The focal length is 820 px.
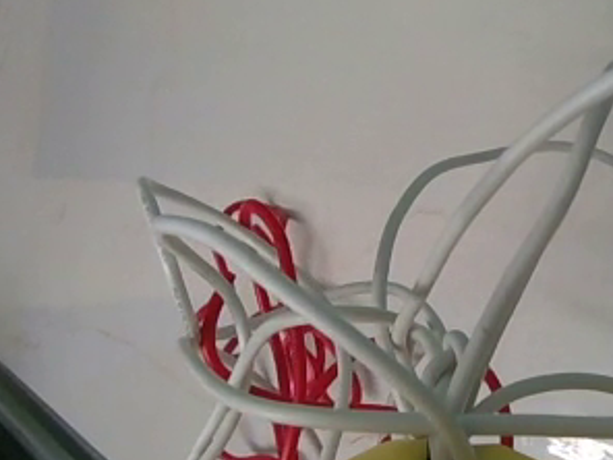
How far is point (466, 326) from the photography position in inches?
8.38

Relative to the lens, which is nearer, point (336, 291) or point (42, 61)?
point (336, 291)

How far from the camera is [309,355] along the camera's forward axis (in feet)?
0.847

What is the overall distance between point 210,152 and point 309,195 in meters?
0.064

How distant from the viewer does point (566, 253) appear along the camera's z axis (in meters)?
0.187

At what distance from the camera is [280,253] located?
0.892ft

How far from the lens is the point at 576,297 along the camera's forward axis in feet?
0.606

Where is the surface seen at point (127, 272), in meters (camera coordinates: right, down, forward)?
(-0.075, 0.018, 0.368)

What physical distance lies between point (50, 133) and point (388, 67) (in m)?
0.254

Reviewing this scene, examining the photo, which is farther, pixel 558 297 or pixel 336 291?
pixel 336 291

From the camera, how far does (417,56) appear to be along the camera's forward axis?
0.745 feet

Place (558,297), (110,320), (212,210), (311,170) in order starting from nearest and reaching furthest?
(558,297)
(311,170)
(212,210)
(110,320)

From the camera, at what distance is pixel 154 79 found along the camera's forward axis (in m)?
0.351

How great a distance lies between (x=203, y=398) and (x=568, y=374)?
17.0cm

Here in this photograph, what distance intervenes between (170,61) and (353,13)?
0.113 meters

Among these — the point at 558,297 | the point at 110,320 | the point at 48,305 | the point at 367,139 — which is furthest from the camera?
the point at 48,305

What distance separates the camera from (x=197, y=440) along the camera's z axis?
32.0 cm

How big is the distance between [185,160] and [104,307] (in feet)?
0.309

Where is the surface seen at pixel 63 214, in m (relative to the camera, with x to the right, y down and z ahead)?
(-0.117, -0.008, 0.424)

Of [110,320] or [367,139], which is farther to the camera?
[110,320]

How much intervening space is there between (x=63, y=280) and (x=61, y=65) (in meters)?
0.107

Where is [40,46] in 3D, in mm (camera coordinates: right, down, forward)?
(-138, -97, 452)

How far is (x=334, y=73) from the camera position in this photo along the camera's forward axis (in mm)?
257
